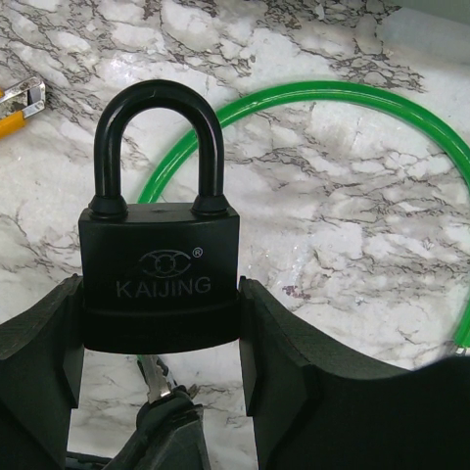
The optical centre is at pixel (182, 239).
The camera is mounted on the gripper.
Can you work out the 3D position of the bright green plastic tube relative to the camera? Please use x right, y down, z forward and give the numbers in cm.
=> (13.0, -9.4, 25.4)
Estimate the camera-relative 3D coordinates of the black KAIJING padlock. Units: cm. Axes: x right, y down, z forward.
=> (-0.7, 0.7, 12.3)
